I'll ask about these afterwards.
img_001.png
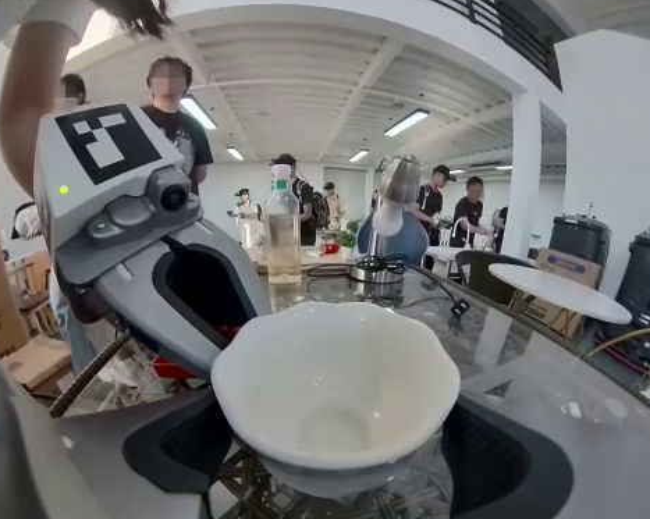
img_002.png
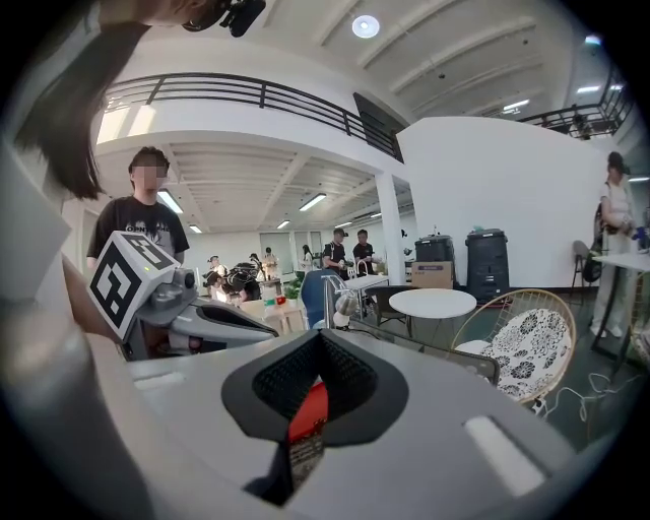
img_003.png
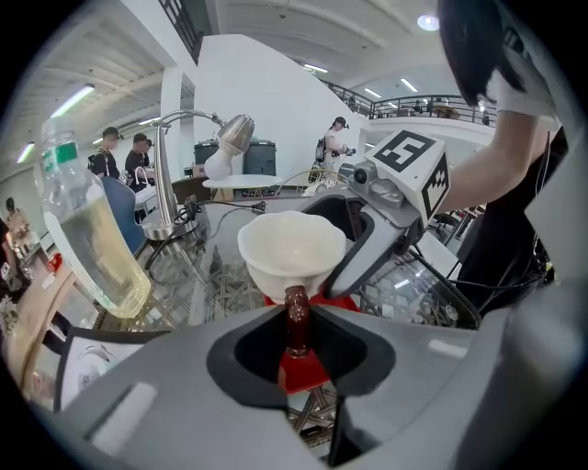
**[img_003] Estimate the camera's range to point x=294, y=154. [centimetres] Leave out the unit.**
281.4

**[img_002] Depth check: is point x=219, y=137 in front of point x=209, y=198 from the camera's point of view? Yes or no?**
Yes

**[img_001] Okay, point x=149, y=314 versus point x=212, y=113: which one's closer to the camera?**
point x=149, y=314

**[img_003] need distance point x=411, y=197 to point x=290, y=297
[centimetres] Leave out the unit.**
13.7

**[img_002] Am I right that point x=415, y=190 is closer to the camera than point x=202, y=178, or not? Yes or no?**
No

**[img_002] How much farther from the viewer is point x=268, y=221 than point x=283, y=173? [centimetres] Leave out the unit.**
224.0

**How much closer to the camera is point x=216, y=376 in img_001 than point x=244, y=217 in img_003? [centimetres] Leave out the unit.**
31.1

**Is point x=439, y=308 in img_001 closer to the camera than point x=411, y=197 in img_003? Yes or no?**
No

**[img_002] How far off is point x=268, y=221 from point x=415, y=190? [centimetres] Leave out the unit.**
428.4

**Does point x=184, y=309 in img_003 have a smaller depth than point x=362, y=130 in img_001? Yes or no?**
Yes

